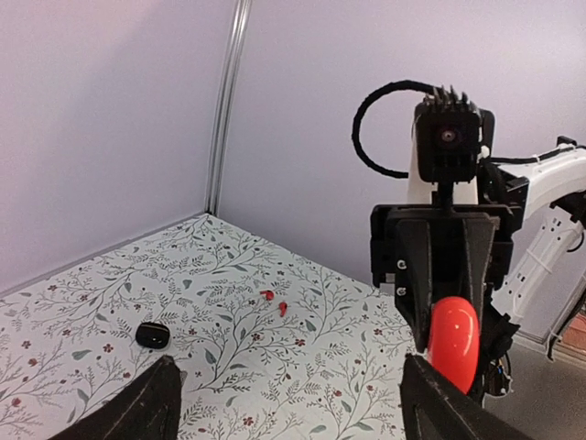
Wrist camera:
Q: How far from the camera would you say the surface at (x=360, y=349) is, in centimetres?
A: 51.0
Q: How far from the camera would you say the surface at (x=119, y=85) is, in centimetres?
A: 52.7
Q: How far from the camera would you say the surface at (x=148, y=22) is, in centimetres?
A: 51.6
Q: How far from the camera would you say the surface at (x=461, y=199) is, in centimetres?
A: 18.9
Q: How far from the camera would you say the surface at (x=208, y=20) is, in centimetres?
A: 65.1
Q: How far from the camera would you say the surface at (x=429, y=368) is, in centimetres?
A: 7.9
